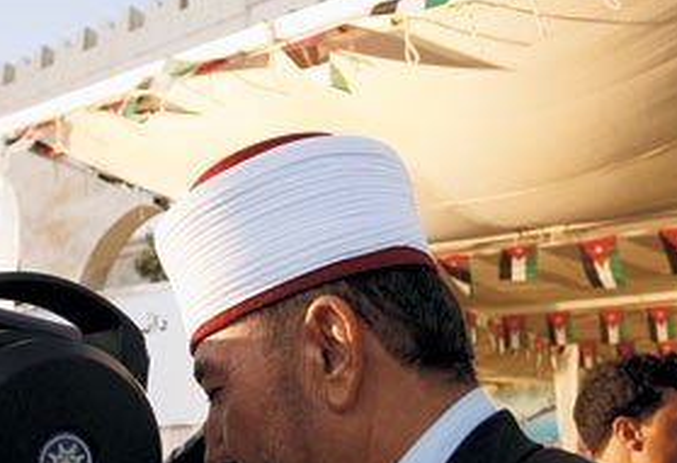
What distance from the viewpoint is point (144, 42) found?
16.0m

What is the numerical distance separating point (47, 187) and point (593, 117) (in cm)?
1464

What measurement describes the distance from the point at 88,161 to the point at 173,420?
194 centimetres

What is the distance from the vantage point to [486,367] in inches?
491

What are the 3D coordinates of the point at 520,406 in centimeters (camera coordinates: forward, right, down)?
(1655, 347, 348)

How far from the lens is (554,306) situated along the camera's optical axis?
8468 mm

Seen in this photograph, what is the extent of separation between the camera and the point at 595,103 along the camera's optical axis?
4300mm

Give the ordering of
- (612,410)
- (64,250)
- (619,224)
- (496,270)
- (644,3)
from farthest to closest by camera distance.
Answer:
(64,250) → (496,270) → (619,224) → (644,3) → (612,410)

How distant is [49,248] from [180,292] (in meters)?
16.3

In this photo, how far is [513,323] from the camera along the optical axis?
28.8ft

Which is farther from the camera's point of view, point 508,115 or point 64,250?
point 64,250

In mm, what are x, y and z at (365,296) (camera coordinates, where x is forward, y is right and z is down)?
(1032, 28, 85)

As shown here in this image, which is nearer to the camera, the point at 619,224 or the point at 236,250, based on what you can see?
the point at 236,250

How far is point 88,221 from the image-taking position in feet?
51.5

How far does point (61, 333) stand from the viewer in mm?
924

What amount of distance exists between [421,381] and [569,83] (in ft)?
11.2

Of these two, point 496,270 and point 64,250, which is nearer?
point 496,270

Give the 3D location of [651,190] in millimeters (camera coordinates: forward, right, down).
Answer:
(5460, 1958, -282)

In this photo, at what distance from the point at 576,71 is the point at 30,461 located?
3.72m

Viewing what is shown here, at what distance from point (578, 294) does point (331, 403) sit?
7431mm

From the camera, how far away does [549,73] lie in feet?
13.3

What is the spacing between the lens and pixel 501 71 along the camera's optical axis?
403 centimetres

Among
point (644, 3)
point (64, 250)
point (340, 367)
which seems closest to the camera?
point (340, 367)
